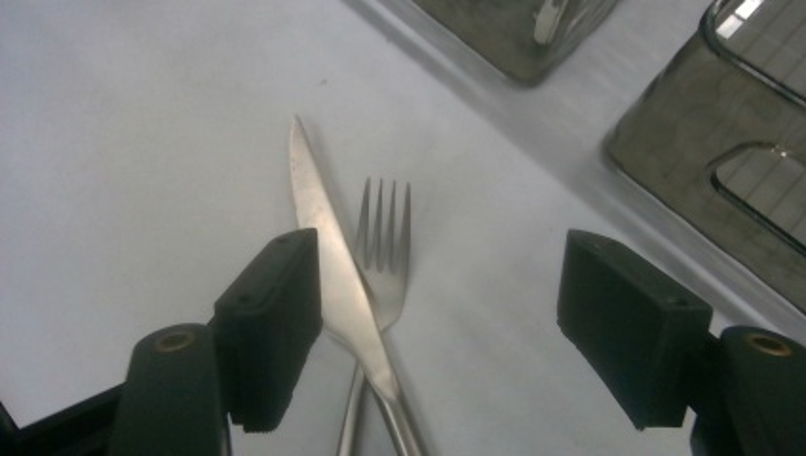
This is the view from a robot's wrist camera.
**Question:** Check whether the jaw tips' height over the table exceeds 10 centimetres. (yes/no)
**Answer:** No.

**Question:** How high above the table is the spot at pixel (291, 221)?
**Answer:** 0.0 centimetres.

